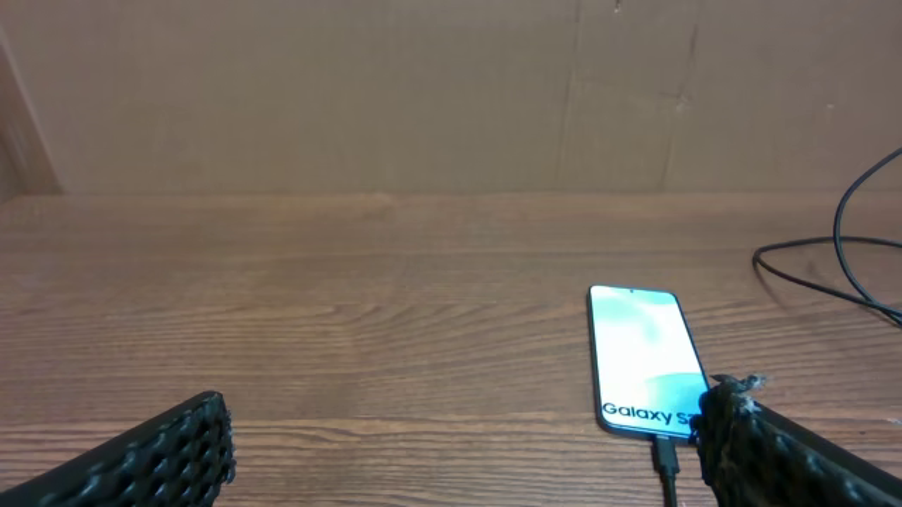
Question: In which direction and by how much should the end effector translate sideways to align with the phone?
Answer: For the phone: 14.0 cm right.

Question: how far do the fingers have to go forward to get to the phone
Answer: Roughly 18.9 cm ahead of the tips.

